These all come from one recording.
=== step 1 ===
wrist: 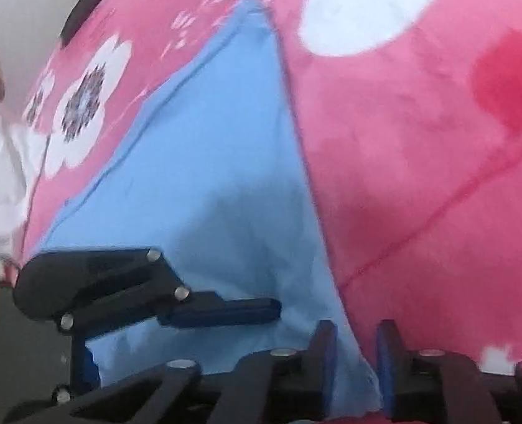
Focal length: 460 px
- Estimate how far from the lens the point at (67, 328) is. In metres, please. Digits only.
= 0.202
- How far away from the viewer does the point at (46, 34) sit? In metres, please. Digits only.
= 1.802
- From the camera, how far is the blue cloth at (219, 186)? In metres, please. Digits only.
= 0.284
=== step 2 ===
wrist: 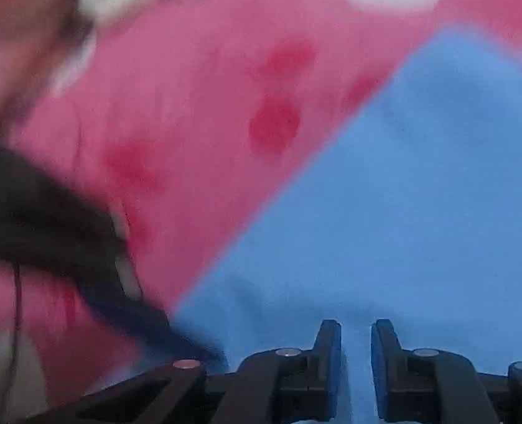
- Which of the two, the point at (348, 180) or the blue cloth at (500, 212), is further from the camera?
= point at (348, 180)
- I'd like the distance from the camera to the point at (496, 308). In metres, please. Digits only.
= 0.145
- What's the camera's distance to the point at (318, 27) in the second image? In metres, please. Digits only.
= 0.358
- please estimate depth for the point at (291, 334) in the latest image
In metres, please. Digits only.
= 0.162
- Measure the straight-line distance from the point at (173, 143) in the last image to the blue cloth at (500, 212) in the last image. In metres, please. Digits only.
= 0.215
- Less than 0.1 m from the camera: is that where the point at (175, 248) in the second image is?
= no
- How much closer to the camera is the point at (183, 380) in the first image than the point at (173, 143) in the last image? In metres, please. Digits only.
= 0.225
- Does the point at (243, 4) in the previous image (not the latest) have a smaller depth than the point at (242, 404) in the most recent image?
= no
